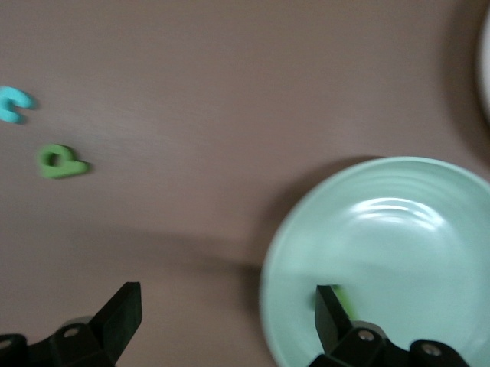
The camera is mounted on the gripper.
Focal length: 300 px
> What offset, measured in the gripper's frame, separates the fingertips from the green plate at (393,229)?
right 123 millimetres, up 23 millimetres, forward 66 millimetres
